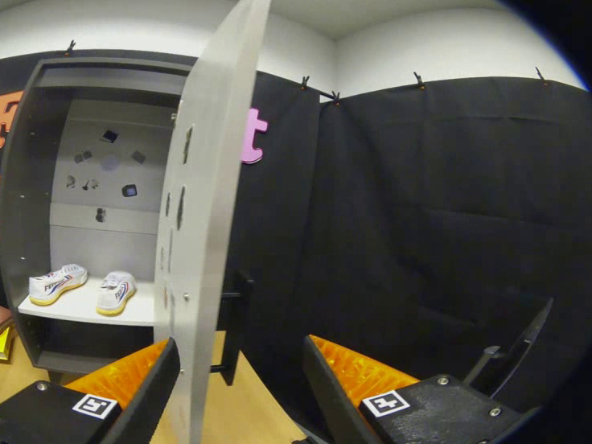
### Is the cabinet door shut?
No, it's open.

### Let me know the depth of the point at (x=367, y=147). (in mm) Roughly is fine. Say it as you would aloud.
nine hundred ninety-two millimetres

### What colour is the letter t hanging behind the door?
The letter t is pink.

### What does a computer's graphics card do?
It processes and produces the images that are shown on the screen.

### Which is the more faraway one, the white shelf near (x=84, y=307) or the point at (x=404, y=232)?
the point at (x=404, y=232)

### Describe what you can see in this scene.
A gripper with two orange-padded fingers is in front of an open cabinet that holds a pair of shoes on a shelf. The cabinet stands on a wooden surface, and curtains hang from clips along the walls behind it. Parts of large decorative letters can also be seen on the curtains.

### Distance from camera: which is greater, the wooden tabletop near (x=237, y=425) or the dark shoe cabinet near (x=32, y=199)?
the wooden tabletop

